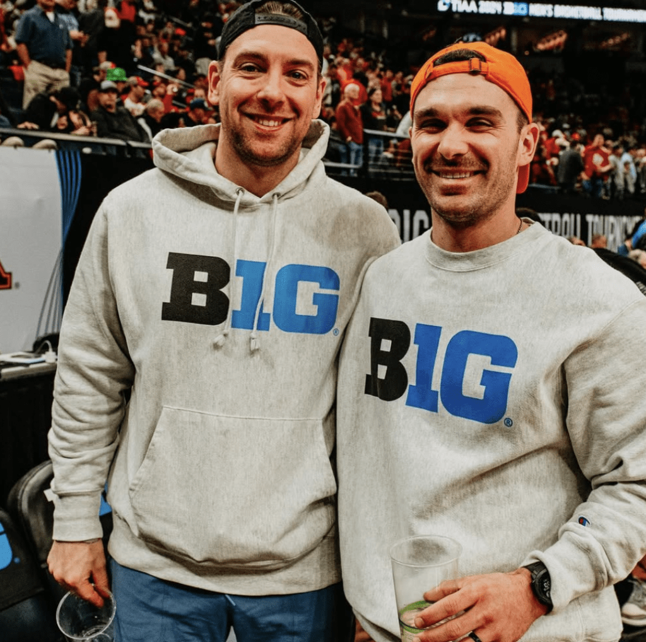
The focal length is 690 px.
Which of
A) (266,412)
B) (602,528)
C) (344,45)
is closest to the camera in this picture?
(602,528)

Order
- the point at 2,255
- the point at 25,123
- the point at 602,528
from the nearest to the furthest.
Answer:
the point at 602,528 < the point at 2,255 < the point at 25,123

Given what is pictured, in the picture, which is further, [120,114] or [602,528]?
[120,114]

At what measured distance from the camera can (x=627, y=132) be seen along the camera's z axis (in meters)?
22.8

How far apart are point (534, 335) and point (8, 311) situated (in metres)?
3.83

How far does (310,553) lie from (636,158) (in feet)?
57.0

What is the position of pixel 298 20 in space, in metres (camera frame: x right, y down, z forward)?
(-0.05, -0.64, 1.45)

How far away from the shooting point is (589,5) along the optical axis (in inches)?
887

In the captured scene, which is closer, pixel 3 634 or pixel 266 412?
pixel 266 412

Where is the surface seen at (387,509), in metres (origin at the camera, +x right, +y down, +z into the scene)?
(0.12, 0.37, 1.33)

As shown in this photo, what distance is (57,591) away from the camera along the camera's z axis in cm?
247

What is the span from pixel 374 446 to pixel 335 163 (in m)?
6.36

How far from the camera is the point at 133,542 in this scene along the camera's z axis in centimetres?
149

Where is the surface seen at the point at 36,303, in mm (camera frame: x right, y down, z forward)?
(-1837, -111, 4402)

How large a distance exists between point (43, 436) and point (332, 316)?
7.86 feet

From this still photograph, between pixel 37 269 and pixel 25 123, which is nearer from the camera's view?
pixel 37 269

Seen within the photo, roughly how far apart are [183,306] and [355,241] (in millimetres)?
399

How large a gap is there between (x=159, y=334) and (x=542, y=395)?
2.53ft

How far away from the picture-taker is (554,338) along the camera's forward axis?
45.6 inches

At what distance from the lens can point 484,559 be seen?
120cm

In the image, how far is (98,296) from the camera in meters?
1.49

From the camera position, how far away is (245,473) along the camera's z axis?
1.38 metres

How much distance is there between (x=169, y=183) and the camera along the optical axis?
153 cm
